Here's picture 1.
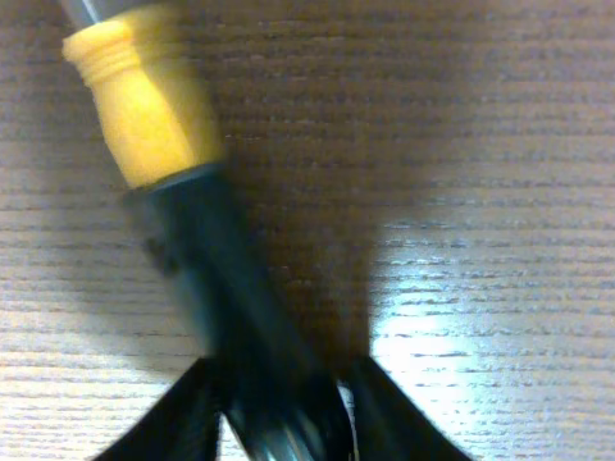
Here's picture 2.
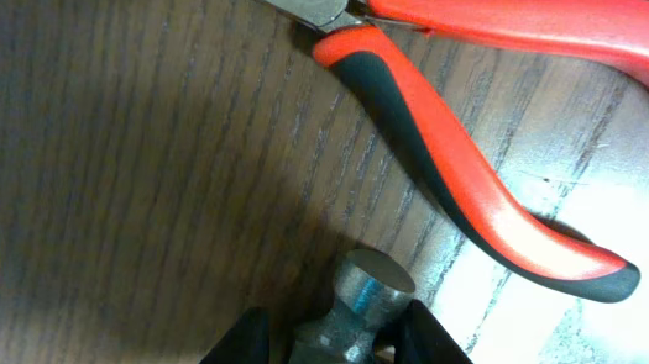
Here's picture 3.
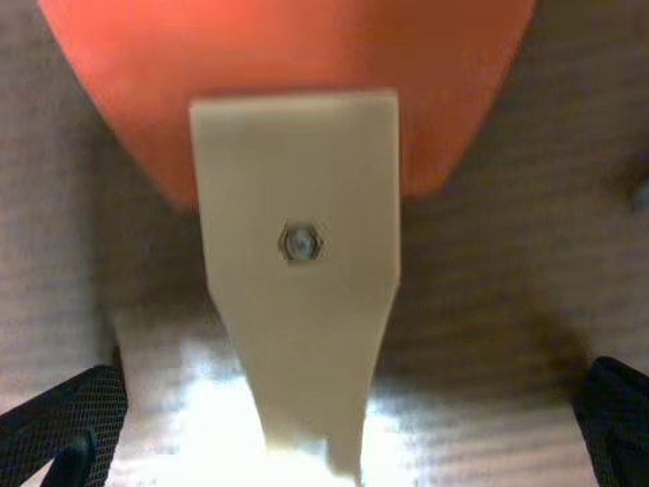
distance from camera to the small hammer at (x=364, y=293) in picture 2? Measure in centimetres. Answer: 8.0
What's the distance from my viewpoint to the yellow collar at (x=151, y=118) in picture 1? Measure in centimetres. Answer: 6.9
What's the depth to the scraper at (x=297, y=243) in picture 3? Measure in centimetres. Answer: 7.5
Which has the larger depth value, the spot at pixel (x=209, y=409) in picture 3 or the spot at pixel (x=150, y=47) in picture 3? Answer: spot at pixel (x=209, y=409) in picture 3
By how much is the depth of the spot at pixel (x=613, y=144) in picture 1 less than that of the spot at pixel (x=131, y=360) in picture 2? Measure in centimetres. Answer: 2.4
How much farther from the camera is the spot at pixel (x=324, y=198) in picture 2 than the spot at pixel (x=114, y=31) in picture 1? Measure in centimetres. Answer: 2.5
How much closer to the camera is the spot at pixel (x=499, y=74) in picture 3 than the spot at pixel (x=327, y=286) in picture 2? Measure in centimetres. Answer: 2.2
